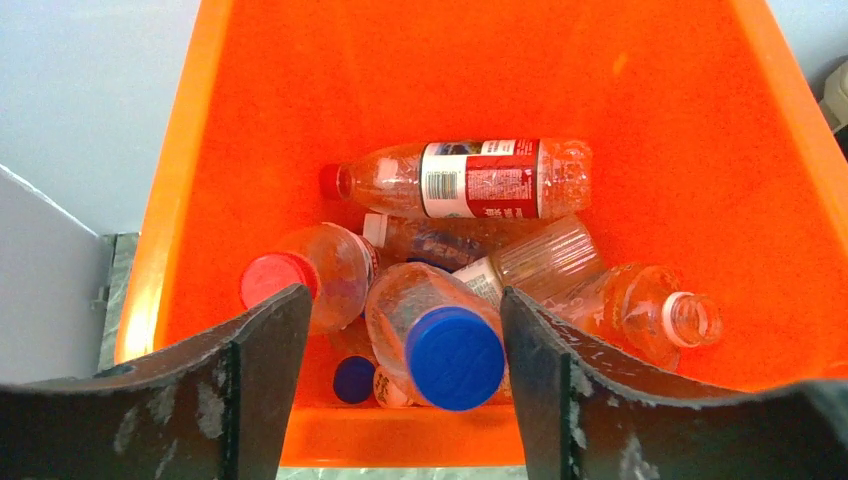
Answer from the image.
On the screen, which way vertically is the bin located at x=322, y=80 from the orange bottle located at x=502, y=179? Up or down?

up

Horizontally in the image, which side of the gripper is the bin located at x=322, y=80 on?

left

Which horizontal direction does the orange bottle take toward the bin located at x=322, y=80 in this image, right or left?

left

